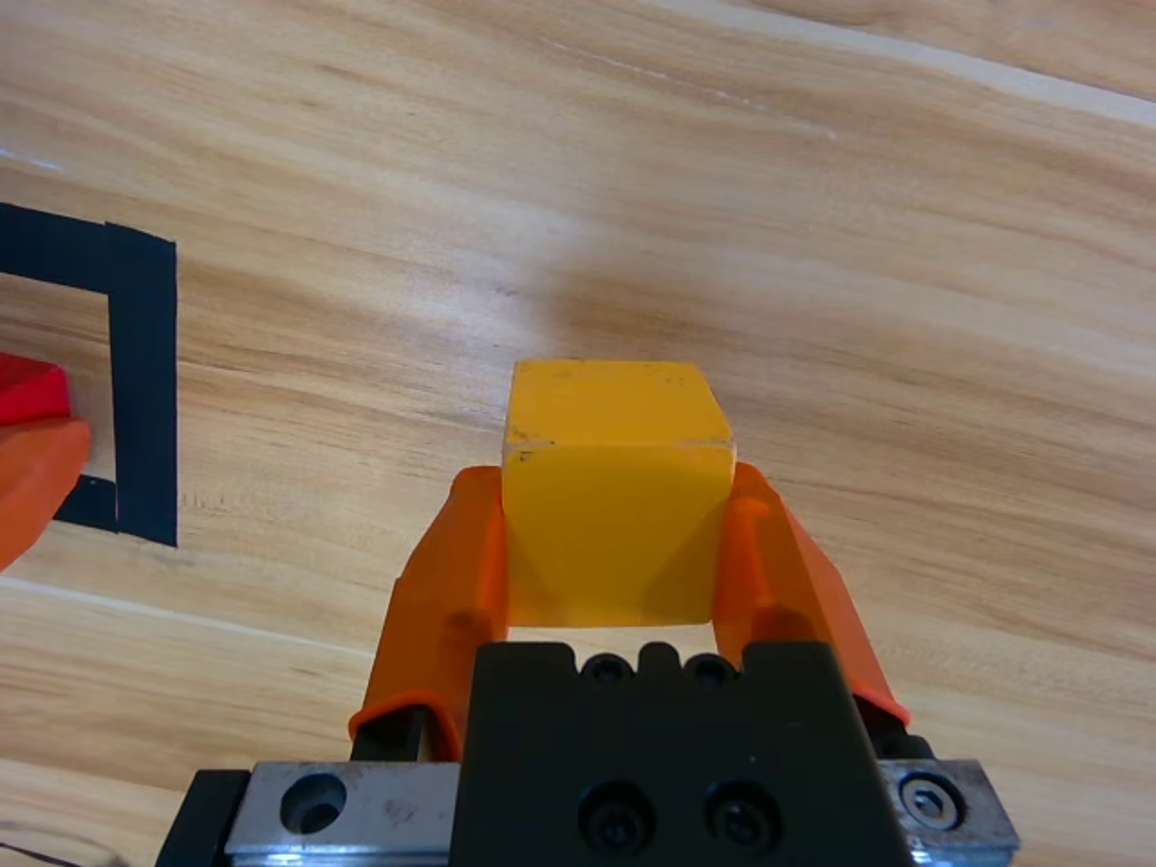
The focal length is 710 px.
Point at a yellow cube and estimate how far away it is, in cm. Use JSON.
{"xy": [620, 447], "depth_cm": 11.9}
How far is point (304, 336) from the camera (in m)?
0.205
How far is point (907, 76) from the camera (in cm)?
17.1
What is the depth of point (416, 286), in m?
0.198
